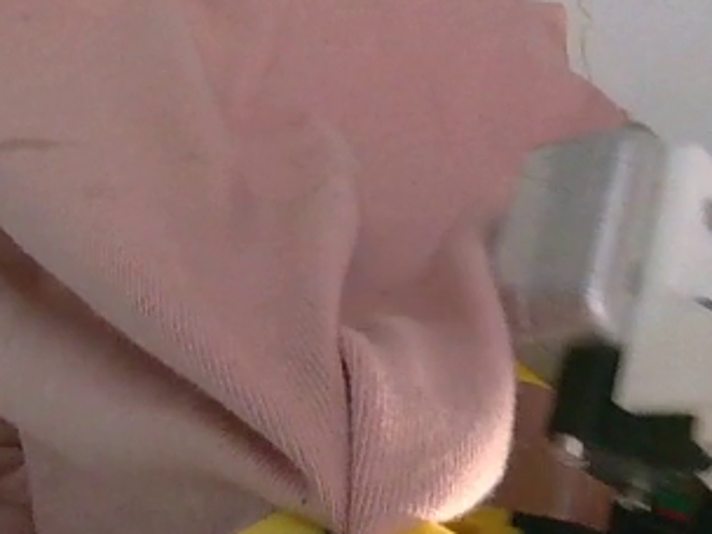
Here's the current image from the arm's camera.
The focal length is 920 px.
Of the t-shirt located at (x=169, y=83) and point (x=666, y=453), the one in front from the camera's view is point (x=666, y=453).
In this image, the depth of point (x=357, y=504) is roughly 90 millimeters.
The image puts point (x=708, y=326) at a depth of 145 millimeters.
